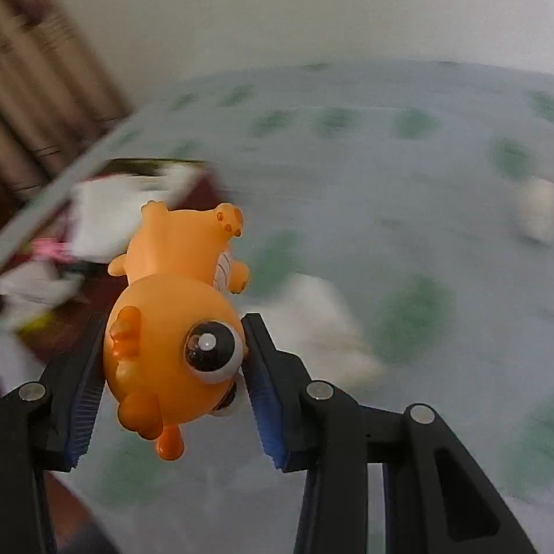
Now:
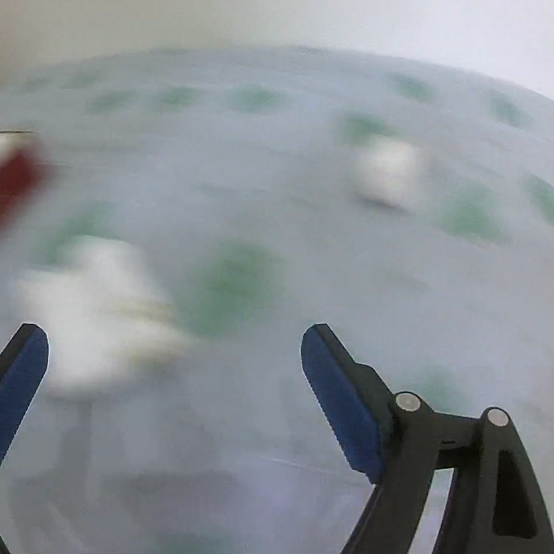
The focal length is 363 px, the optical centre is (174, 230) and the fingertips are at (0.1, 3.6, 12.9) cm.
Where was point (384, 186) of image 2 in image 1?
[541, 225]
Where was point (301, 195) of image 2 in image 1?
[467, 230]
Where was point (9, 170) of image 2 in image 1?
[193, 201]
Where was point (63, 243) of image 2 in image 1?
[265, 276]
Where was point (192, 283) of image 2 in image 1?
[380, 315]
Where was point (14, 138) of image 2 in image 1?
[191, 168]
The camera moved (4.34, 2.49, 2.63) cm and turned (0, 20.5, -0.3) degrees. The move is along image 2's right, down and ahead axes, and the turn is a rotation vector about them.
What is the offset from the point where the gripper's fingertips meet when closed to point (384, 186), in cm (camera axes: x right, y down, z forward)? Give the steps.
Same point in image 1: (541, 225)
Lens distortion: too large to triangulate
Depth ≈ 23.3 cm
Right of the camera ≈ 15.5 cm
Down from the camera ≈ -3.2 cm
Offset = (right, down, depth) − fingertips = (15.5, -3.2, 23.3) − (0.1, 3.6, 12.9) = (15.4, -6.8, 10.4) cm
Would closing now pinch that exact spot? no
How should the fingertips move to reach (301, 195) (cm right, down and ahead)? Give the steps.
Same point in image 1: (467, 230)
Lens distortion: significant, but it mostly cancels in the depth
With the camera's turn undone = (467, 230) rotated by (0, -20.5, 0.3) degrees = (295, 231)
Shift in y = 231 − 195 = 36 px
Pixels from centre = 231 − 230 = 1 px
Depth = (focal length × move down − pixels from centre × move ahead) ÷ shift = (363 × 2.49 − 1 × 2.63) ÷ 36 = (903.87 − 2.63) ÷ 36 = 901.24 ÷ 36 = 25.0 cm
Right of the camera ≈ 9.2 cm
Down from the camera ≈ -2.5 cm
Offset = (right, down, depth) − fingertips = (9.2, -2.5, 25.0) − (0.1, 3.6, 12.9) = (9.1, -6.1, 12.1) cm
Would closing now pinch that exact spot? no
